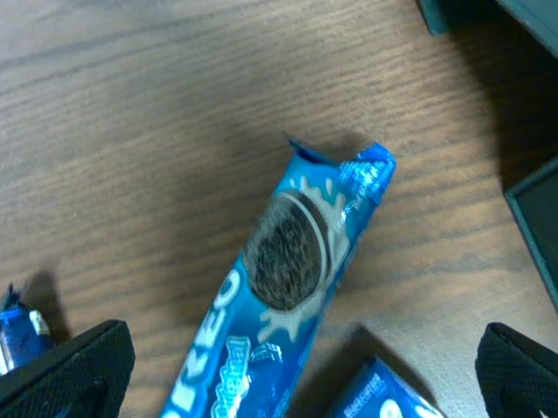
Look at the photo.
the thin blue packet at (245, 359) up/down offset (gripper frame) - 40 millimetres down
